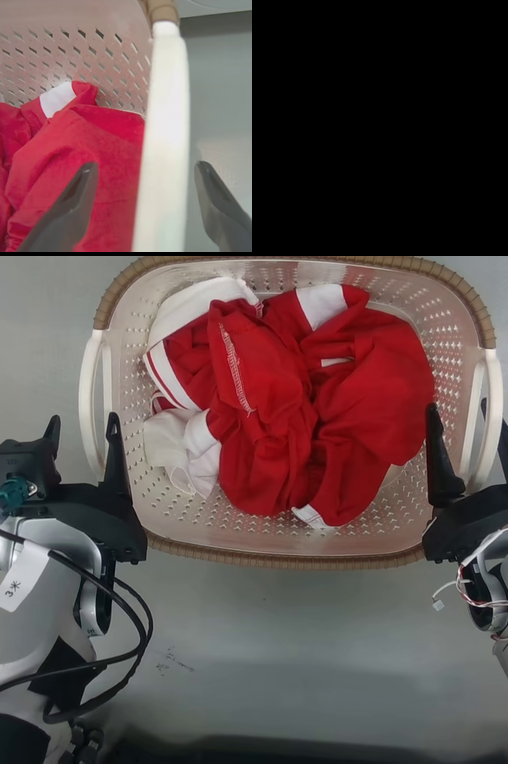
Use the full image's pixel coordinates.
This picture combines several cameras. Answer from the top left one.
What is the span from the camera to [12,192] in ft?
0.492

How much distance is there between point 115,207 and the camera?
0.133 meters

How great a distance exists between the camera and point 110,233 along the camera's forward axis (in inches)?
5.02

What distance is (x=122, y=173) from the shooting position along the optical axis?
0.143 m

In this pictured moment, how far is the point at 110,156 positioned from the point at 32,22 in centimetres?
9.9

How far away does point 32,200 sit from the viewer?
143 mm

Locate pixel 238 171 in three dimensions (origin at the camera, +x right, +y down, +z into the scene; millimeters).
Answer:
(93, 37, 193)

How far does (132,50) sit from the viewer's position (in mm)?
162

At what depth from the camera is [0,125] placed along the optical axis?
19.4 centimetres

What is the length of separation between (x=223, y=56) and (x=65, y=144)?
0.177m

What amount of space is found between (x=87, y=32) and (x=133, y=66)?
1.35 inches

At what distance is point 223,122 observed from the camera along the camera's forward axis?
214 millimetres

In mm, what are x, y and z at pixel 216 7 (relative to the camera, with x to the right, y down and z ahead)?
(84, -109, 237)

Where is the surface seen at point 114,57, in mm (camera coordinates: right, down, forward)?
(-7, -44, 174)

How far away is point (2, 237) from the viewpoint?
0.154 meters

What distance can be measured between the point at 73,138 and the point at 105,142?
0.019m
